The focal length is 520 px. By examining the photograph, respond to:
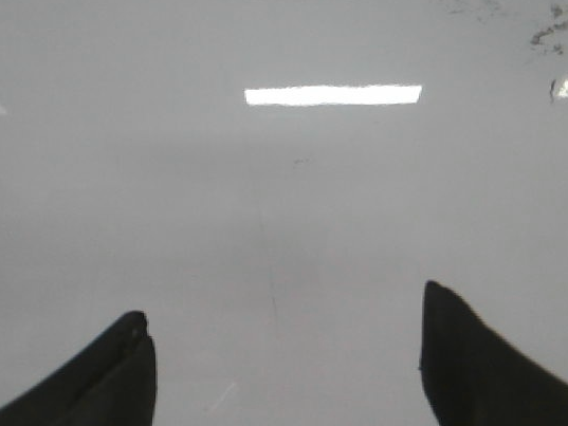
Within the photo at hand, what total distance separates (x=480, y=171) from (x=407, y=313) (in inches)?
4.09

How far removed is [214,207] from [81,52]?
12.6 centimetres

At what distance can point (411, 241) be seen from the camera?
34.2 centimetres

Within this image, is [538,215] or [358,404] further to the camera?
[358,404]

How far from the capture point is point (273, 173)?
335mm

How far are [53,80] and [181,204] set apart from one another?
0.362 feet

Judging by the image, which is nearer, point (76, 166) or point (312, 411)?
point (76, 166)

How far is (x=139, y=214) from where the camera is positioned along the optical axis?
0.34m

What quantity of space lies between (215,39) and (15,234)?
7.18 inches

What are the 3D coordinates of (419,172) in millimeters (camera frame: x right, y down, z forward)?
(87, -26, 335)

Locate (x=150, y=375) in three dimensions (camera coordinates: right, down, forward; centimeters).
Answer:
(-2.8, 3.4, 11.1)

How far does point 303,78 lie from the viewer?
32.6cm

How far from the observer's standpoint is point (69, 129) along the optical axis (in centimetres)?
33.2

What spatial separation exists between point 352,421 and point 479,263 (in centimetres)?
13.8

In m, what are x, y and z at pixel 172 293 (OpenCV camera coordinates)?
(-0.074, 0.054, 0.349)

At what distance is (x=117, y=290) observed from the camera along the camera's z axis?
0.35 metres

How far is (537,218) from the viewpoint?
340 mm

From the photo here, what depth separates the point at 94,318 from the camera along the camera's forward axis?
1.158ft

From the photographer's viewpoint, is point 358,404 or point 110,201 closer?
point 110,201

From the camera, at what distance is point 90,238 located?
344 millimetres
